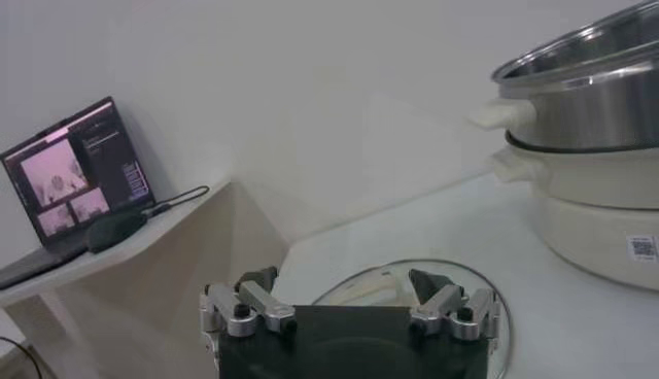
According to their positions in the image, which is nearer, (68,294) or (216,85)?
(216,85)

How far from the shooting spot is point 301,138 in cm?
71.6

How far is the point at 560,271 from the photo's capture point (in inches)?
14.78

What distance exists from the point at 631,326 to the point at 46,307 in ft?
3.299

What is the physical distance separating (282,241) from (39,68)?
0.663m

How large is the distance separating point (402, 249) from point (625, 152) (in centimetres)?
34.9

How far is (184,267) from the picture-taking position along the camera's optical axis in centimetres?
85.9

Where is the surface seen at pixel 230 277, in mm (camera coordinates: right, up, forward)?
(-255, -217, 853)

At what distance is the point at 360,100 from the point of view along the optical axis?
2.212 ft

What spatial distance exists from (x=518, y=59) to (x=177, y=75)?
0.633 meters

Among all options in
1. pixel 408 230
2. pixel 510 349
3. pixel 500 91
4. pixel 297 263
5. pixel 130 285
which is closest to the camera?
pixel 510 349

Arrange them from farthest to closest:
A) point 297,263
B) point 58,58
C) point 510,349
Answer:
point 58,58 > point 297,263 > point 510,349

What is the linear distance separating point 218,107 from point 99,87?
10.95 inches

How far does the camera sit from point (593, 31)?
1.340ft

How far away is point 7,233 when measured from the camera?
87.6cm

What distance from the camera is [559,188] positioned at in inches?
12.90

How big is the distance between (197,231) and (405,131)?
0.540 m

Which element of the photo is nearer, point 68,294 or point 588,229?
point 588,229

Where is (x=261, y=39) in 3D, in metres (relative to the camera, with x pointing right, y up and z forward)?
(-0.138, 0.298, 0.664)

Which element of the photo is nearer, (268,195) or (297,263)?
(297,263)

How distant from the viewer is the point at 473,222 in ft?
1.775

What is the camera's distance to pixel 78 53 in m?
0.722

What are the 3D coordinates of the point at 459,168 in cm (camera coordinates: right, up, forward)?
(26.2, 4.6, 68.9)
